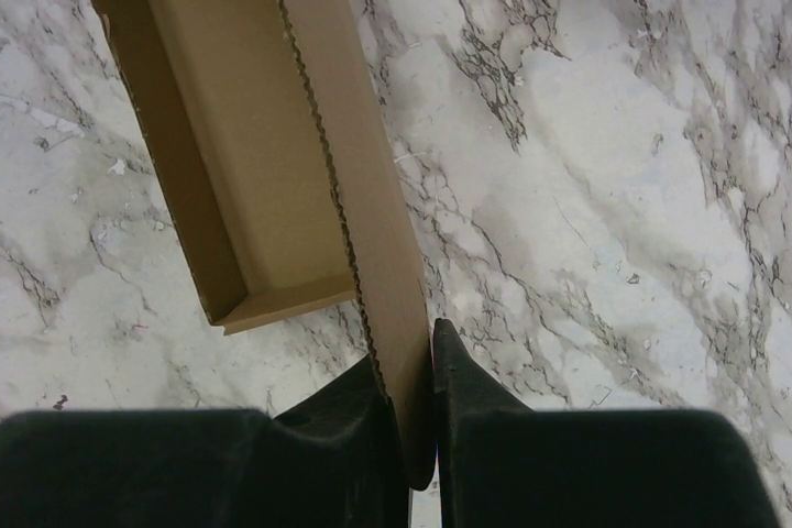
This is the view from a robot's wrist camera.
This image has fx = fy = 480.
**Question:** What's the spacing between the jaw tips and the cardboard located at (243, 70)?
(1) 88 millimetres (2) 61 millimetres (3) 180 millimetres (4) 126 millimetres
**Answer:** 3

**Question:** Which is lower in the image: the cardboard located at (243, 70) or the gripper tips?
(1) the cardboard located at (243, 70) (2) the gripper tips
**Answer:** 2

